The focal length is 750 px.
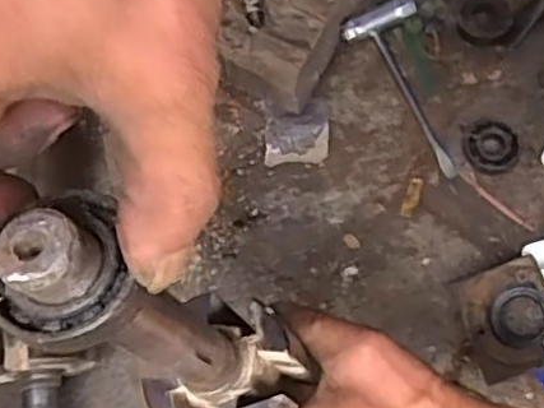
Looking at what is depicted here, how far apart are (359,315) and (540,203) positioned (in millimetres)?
179

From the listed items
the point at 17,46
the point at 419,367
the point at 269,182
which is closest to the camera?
the point at 17,46

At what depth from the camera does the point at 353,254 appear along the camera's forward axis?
2.043ft

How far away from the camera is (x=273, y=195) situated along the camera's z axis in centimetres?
64.4

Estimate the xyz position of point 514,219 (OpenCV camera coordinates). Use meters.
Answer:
(0.202, 0.014, 0.608)

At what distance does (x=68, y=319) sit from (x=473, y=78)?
0.52 meters

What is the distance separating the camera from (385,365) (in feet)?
1.26

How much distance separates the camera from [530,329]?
577 mm

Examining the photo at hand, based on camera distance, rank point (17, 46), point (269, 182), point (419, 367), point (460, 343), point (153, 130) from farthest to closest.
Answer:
point (269, 182) > point (460, 343) > point (419, 367) > point (153, 130) > point (17, 46)

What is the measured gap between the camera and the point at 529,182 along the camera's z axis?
0.61 m

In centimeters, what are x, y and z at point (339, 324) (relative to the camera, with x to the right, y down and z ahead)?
(3.7, 6.5, 40.3)

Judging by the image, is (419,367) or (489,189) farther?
(489,189)

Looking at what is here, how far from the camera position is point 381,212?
2.062ft

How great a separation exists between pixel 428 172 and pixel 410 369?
27.9 cm

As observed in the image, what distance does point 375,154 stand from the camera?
0.65 m

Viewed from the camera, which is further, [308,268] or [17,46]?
[308,268]

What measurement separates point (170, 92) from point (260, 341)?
0.19 meters

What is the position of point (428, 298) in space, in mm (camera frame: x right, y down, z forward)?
(127, 77, 599)

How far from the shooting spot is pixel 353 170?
64.6cm

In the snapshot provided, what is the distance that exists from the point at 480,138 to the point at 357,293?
0.552 feet

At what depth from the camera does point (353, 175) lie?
0.65 m

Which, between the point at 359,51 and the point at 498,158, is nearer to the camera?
the point at 498,158

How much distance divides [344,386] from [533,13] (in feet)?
1.46
